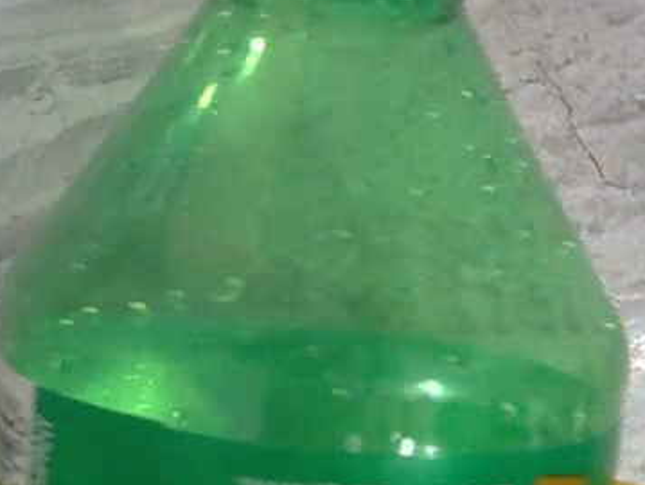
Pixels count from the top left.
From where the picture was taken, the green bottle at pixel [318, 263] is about 60 millimeters away.
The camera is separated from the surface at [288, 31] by 70 millimeters.
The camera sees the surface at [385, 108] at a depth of 68 millimeters.
